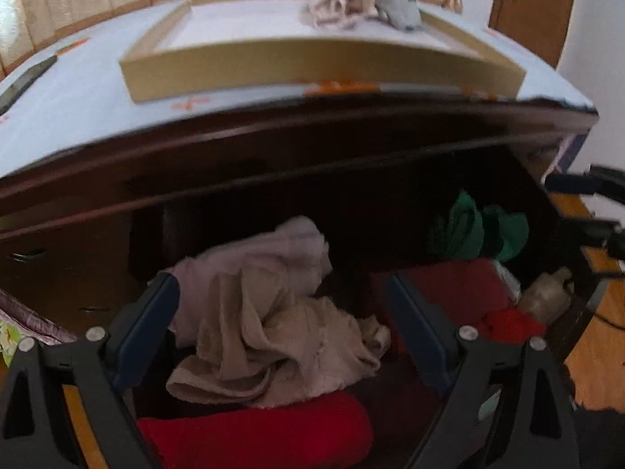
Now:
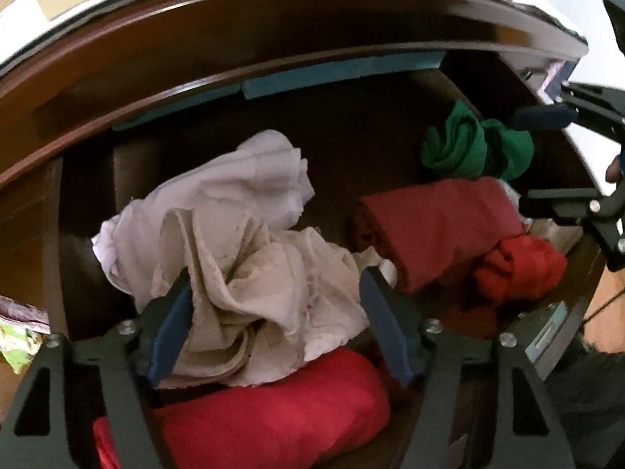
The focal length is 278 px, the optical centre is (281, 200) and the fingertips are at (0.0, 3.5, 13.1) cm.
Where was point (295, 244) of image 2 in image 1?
[313, 307]
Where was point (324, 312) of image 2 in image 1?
[330, 360]
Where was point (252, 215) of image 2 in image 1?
[283, 283]
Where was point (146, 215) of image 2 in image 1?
[197, 272]
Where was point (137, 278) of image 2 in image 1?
[184, 321]
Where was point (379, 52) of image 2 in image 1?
[396, 156]
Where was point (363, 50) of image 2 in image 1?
[383, 155]
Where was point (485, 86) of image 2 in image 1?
[491, 175]
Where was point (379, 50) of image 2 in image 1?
[396, 154]
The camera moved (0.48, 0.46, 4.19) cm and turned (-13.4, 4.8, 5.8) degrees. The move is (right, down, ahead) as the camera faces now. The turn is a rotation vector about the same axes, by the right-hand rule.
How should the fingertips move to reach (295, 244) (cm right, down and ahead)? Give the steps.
In image 1: (313, 307)
Lens distortion: small
Without the rotation = (313, 307) rotated by (13.4, -4.8, -5.8) degrees = (295, 235)
Shift in y = 235 − 244 = -9 px, too small to triangulate
Depth by eye ≈ 12.3 cm
Right of the camera = (x − centre x) × depth ÷ focal length = (295 − 281) × 12.3 ÷ 278 = 0.6 cm
Down from the camera = (y − centre y) × depth ÷ focal length = (244 − 200) × 12.3 ÷ 278 = 1.9 cm
Offset = (right, down, depth) − fingertips = (0.6, 1.9, 12.3) − (0.0, 3.5, 13.1) = (0.6, -1.6, -0.8) cm
Between the fingers? maybe
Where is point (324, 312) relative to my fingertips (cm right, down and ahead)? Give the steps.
In image 1: (330, 360)
Lens distortion: too large to triangulate
Depth by eye ≈ 11.3 cm
Right of the camera ≈ 1.9 cm
Down from the camera ≈ 4.9 cm
Offset = (right, down, depth) − fingertips = (1.9, 4.9, 11.3) − (0.0, 3.5, 13.1) = (1.9, 1.4, -1.8) cm
Between the fingers? yes
